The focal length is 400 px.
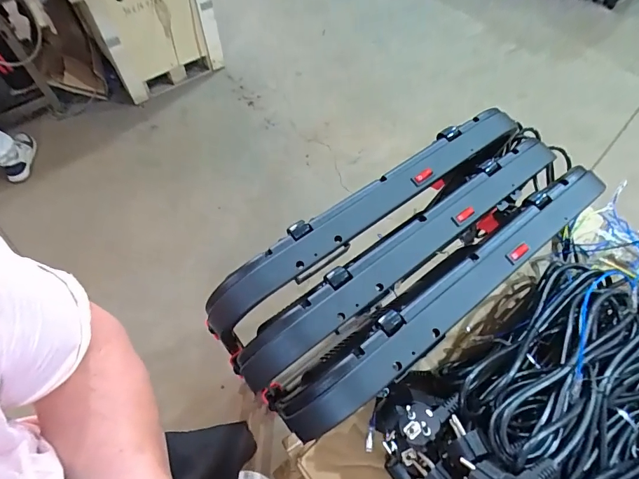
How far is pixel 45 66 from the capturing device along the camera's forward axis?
1.934m

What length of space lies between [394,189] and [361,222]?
5.9 cm

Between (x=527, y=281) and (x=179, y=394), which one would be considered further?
(x=179, y=394)

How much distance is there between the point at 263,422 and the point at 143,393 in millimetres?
1021

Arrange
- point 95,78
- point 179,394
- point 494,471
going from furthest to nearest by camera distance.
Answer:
point 95,78 > point 179,394 > point 494,471

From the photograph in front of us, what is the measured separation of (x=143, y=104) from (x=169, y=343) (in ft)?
4.174

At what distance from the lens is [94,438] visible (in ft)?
1.157

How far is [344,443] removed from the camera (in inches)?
17.59

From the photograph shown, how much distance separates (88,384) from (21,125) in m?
2.089

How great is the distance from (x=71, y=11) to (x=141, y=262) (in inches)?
60.57

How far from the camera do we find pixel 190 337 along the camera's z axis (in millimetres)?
1479

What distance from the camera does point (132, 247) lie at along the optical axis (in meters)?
1.538

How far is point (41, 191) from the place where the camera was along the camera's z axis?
1784mm

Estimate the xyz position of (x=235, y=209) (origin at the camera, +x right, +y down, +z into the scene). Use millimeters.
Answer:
(-333, -117, 1586)

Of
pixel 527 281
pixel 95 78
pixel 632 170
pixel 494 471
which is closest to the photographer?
pixel 494 471

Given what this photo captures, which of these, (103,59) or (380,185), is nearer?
(380,185)

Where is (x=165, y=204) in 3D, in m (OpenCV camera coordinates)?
(-0.675, -0.152, 1.766)

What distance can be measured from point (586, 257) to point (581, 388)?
9.10 inches

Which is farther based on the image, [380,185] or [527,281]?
[527,281]

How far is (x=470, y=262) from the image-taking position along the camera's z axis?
1.376ft

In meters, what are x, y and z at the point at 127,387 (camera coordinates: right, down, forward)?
(-0.180, 0.139, 0.377)

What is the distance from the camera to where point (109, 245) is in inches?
62.41

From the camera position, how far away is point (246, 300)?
1.351 feet
